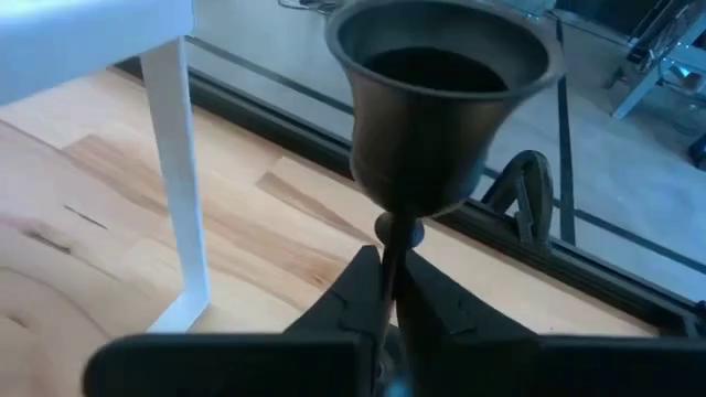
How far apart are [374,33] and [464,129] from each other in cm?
3.4

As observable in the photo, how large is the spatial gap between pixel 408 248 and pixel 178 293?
0.150 meters

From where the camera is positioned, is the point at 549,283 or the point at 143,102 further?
the point at 143,102

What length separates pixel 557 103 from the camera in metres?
2.704

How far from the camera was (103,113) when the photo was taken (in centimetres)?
27.4

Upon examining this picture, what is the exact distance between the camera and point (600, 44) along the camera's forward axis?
133.60 inches

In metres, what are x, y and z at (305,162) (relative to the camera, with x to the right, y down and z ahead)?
(-0.039, -0.031, 0.283)

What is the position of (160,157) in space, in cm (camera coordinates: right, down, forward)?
(-6.5, -1.5, 11.9)

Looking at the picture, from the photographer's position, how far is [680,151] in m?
2.559

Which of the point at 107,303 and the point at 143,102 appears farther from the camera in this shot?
the point at 143,102

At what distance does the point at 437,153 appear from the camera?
73mm

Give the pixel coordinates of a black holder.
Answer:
(438,94)

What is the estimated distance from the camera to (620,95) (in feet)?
10.135

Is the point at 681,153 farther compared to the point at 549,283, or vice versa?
the point at 681,153

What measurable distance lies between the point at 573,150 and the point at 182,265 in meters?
2.569

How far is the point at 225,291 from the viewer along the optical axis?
198 mm

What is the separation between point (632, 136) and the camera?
2583 mm

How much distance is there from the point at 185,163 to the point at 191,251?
0.168 ft
